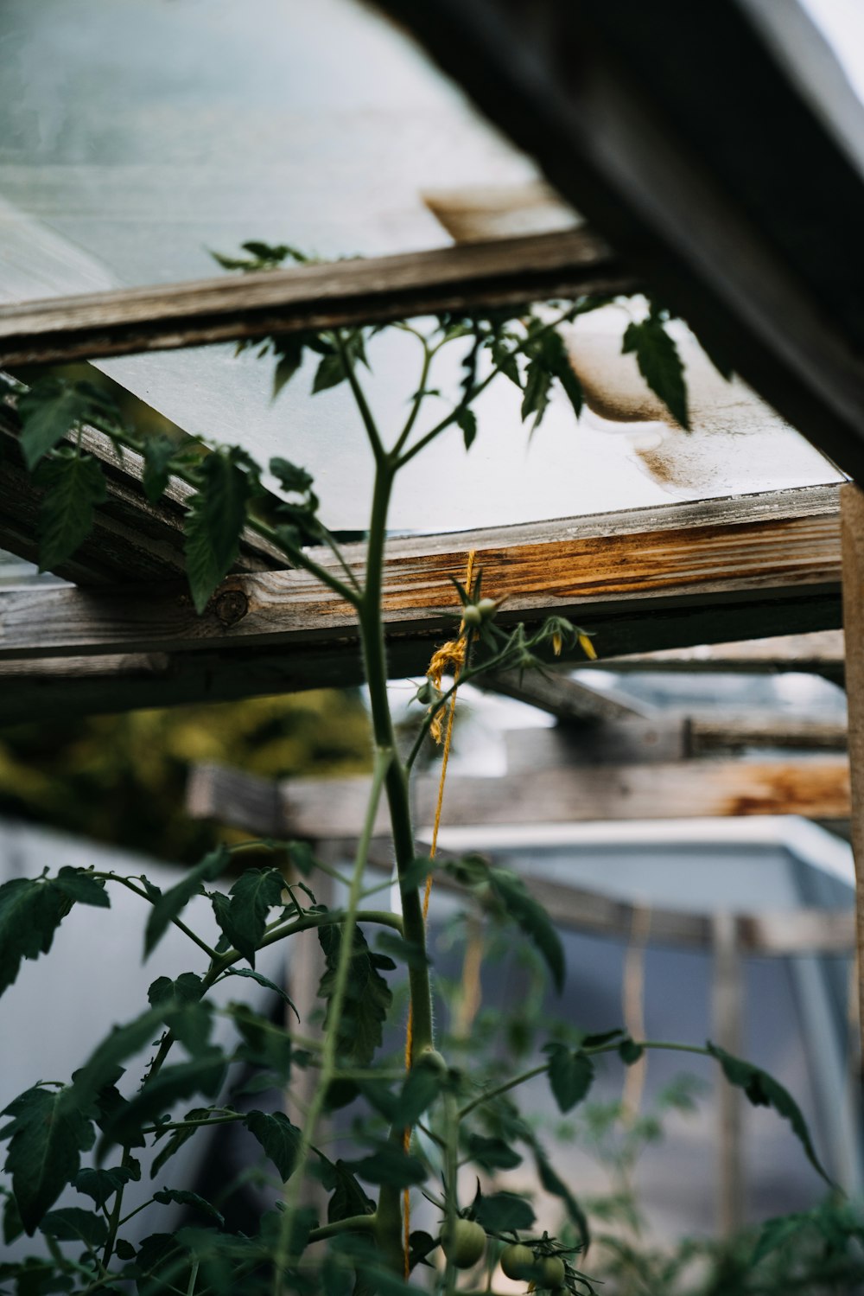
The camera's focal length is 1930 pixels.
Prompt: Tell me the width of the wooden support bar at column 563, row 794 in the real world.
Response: ~6 cm.

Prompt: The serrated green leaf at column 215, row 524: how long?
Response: ~10 cm.

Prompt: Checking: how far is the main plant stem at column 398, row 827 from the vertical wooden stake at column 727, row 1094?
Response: ~218 cm.

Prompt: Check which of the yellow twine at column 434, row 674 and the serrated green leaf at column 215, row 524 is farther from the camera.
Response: The yellow twine.

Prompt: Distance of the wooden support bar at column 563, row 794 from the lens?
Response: ~249 cm.

